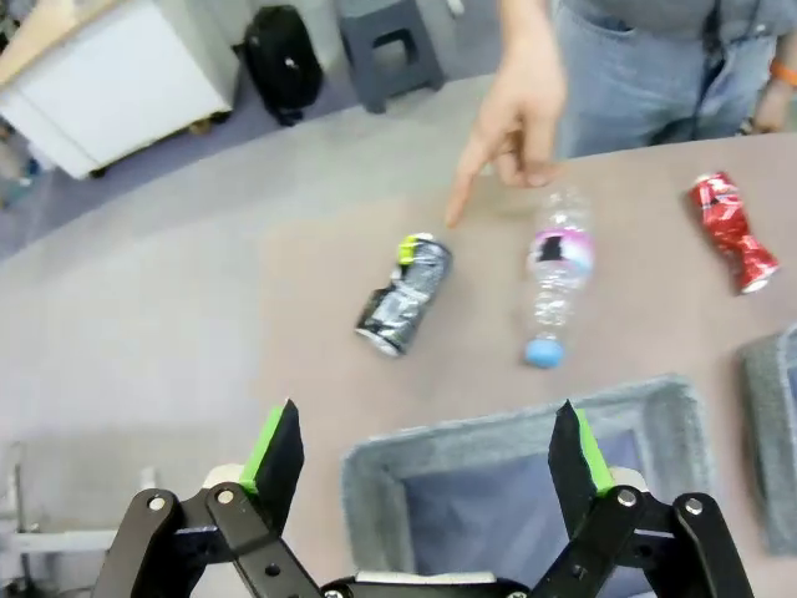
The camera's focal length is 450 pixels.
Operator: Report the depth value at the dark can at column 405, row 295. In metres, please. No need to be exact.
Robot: 0.40 m
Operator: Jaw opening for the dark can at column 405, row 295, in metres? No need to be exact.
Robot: 0.04 m
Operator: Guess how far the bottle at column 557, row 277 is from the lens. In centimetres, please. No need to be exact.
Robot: 38 cm
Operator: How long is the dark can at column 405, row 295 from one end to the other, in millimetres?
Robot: 112 mm
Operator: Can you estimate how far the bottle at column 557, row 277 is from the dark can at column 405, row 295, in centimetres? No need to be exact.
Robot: 14 cm
